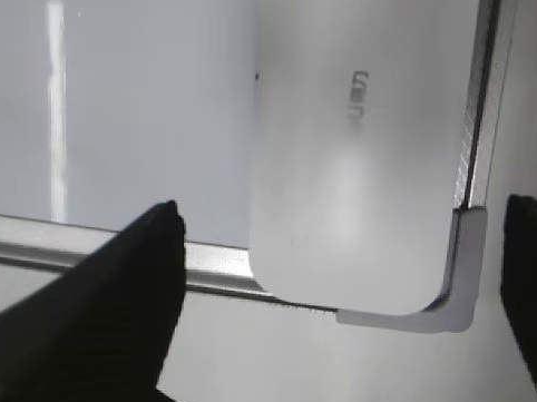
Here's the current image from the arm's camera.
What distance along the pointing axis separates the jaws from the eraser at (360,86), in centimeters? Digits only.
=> 5.5
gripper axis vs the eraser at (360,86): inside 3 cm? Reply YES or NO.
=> YES
